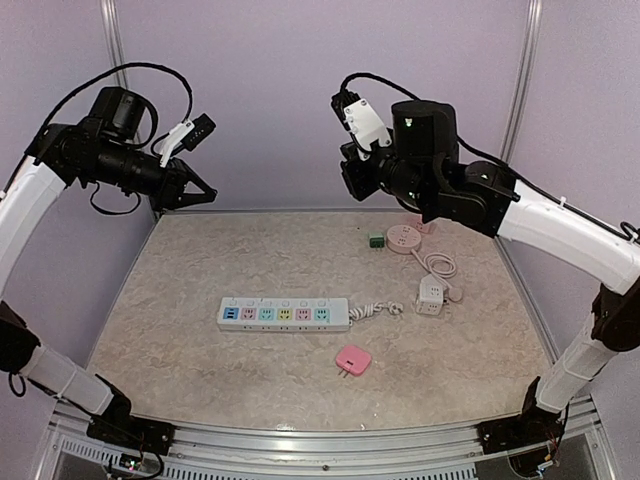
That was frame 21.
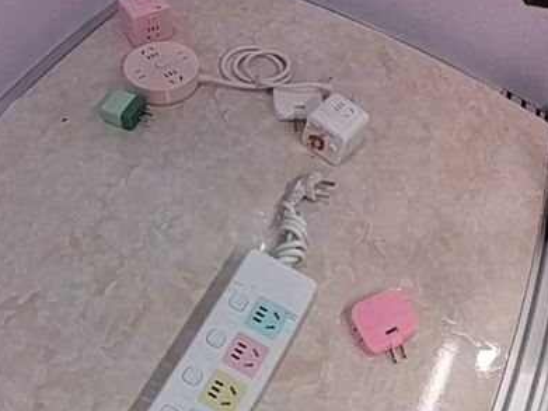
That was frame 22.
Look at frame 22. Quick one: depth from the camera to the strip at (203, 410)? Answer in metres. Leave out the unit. 0.404
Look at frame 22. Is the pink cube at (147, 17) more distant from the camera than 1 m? No
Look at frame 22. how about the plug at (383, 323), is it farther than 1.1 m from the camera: No
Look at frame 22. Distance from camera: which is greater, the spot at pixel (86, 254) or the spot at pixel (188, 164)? spot at pixel (188, 164)
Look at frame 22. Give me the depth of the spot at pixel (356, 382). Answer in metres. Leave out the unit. 0.468
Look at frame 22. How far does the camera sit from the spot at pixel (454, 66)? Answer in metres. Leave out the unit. 0.845
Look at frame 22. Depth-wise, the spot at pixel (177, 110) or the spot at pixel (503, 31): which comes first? spot at pixel (177, 110)
